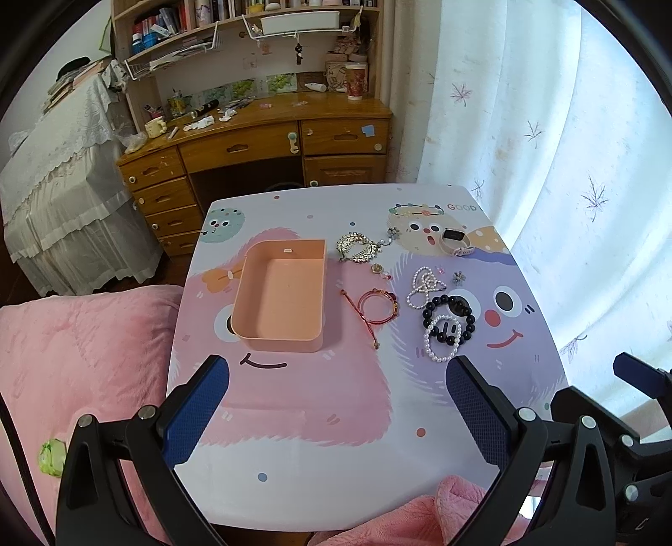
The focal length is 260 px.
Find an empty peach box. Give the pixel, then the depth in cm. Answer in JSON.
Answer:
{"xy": [282, 294], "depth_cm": 41.1}

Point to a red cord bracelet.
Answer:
(376,305)

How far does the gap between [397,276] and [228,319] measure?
0.944 ft

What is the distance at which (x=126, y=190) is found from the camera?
87.9cm

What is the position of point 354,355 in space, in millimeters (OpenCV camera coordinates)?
(28, 99, 352)

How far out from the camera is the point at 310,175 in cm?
97.9

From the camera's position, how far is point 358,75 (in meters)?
0.80

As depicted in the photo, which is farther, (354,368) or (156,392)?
(156,392)

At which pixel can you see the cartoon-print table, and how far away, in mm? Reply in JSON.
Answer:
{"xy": [328, 403], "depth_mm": 313}

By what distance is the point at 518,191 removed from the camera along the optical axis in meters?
0.41

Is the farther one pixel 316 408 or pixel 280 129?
pixel 280 129

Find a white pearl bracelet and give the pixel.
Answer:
(439,341)

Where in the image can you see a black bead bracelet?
(448, 316)

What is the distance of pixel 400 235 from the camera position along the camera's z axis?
1.606 feet

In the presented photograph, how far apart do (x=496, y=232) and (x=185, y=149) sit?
1.08 meters

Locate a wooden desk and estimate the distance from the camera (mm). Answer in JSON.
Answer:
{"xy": [269, 139], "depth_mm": 828}

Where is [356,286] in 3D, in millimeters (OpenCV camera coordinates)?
(35, 2, 420)

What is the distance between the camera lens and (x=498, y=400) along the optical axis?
0.07 meters

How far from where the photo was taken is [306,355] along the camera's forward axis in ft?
1.16

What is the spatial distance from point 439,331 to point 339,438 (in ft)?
0.70

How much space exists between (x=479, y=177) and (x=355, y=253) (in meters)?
0.39

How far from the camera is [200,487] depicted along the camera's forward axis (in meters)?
0.23
